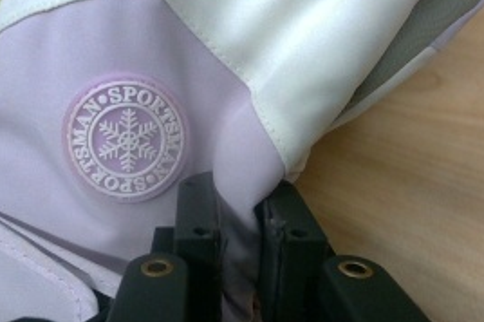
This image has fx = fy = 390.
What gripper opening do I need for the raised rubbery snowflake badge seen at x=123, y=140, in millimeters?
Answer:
~29 mm
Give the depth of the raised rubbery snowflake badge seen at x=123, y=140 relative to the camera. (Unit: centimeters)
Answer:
~9.2 cm
